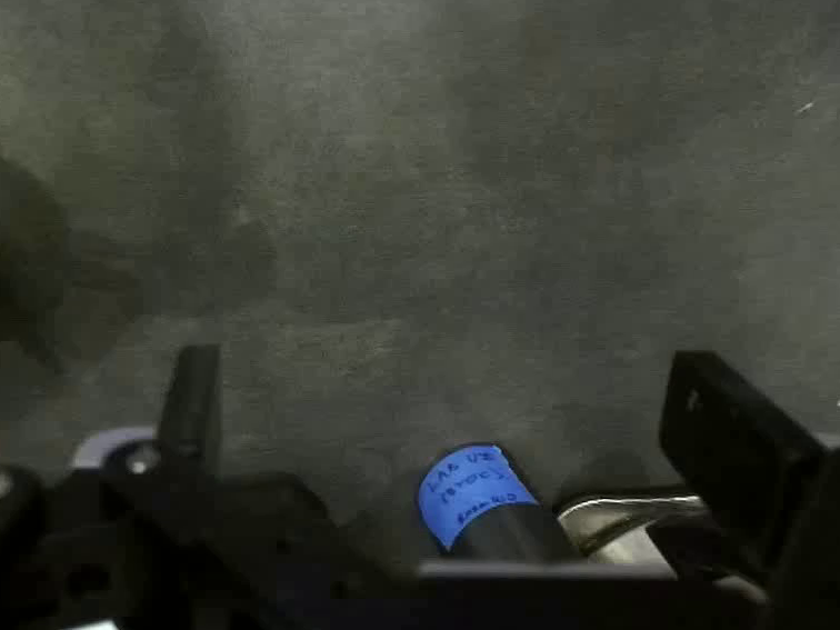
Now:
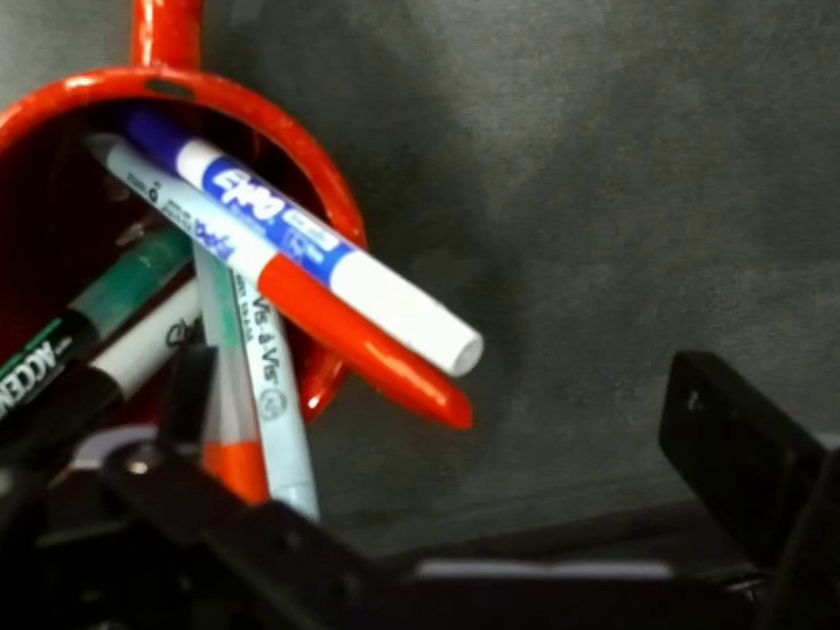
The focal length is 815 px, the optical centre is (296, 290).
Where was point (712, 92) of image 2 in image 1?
[256, 215]
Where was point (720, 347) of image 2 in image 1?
[276, 374]
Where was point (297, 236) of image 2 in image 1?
out of view
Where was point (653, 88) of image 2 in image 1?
[216, 210]
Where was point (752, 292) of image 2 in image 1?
[294, 341]
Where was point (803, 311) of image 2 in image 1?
[329, 354]
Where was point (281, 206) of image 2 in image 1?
out of view
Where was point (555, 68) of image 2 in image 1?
[148, 194]
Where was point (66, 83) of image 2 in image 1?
out of view
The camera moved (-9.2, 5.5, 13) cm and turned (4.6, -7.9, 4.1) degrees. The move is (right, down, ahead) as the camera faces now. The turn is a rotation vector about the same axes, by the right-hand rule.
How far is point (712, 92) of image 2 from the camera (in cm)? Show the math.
Match in image 1: (256, 215)
Lens distortion: small
Corrected for the turn = (256, 215) rotated by (-4.6, 7.9, -4.1) degrees = (366, 280)
Parallax in x = 366 - 712 = -346 px
Pixels from centre = 366 - 296 = 70 px
Depth = (focal length × move right - pixels from centre × move ahead) / parallax = (815 × (-9.2) - 70 × 13) / (-346) = (-7498 - 910) / (-346) = -8408 / (-346) = 24.3 cm
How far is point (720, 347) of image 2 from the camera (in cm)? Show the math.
Match in image 1: (276, 374)
Lens distortion: small
Corrected for the turn = (276, 374) rotated by (-4.6, 7.9, -4.1) degrees = (398, 439)
Parallax in x = 398 - 720 = -322 px
Pixels from centre = 398 - 296 = 102 px
Depth = (focal length × move right - pixels from centre × move ahead) / parallax = (815 × (-9.2) - 102 × 13) / (-322) = (-7498 - 1326) / (-322) = -8824 / (-322) = 27.4 cm
